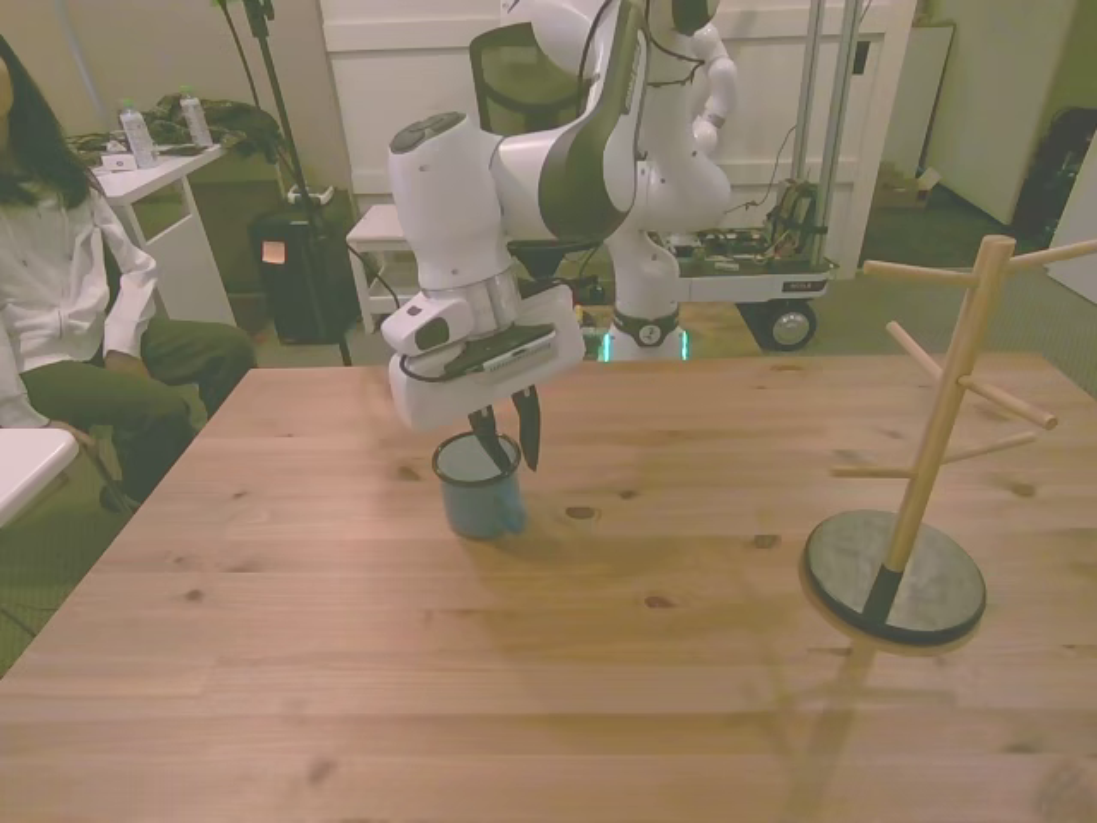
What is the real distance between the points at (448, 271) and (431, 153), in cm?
9.6
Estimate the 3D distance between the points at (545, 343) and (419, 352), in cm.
13.5
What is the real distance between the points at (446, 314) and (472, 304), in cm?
2.4
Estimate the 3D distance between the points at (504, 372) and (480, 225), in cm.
14.8
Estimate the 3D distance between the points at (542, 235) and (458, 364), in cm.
14.3
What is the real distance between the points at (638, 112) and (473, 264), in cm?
22.2
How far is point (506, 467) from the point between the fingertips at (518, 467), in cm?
2.5
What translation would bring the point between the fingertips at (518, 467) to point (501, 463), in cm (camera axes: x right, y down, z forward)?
-1.6, -0.6, -2.7
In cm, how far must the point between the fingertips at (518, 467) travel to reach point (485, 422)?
7.7
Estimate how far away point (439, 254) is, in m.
0.574
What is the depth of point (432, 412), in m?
0.625
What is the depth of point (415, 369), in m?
0.596
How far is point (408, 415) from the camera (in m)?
0.613
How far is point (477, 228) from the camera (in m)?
0.568
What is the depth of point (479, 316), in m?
0.595
